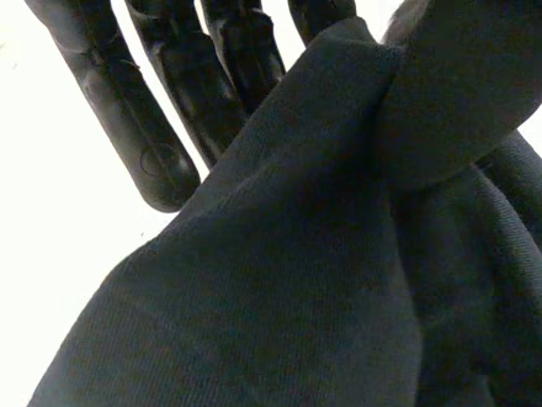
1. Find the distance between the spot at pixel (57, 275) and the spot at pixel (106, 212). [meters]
0.111 m.
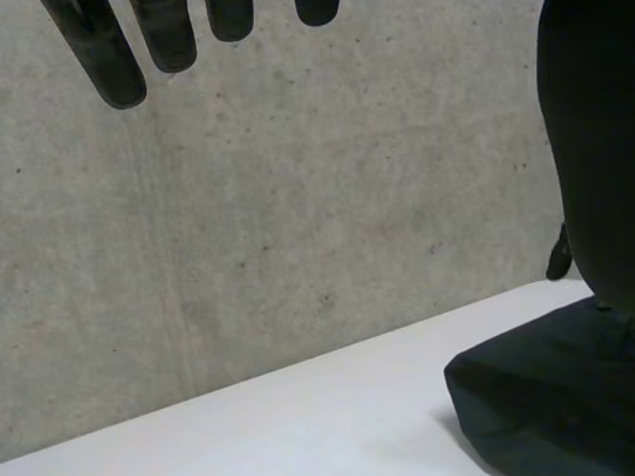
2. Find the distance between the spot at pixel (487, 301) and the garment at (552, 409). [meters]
0.533 m.
